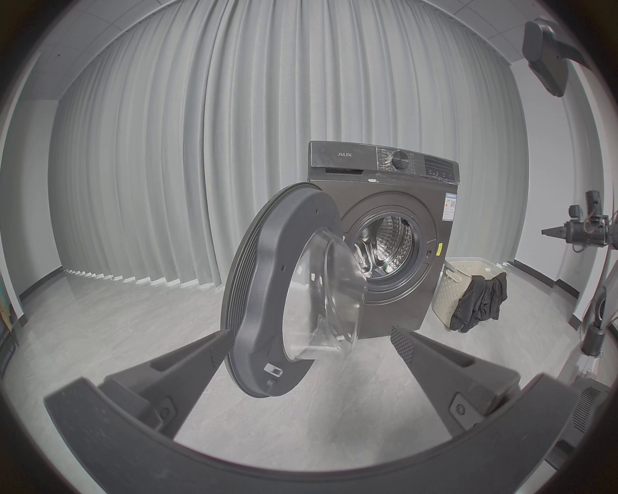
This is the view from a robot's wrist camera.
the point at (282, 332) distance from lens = 23.1 cm
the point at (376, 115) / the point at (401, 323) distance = 124.8 cm
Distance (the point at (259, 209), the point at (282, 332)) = 95.3 cm
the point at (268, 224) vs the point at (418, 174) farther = the point at (418, 174)
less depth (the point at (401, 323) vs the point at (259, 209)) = the point at (401, 323)
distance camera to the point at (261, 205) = 104.1 cm
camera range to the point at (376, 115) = 88.2 cm
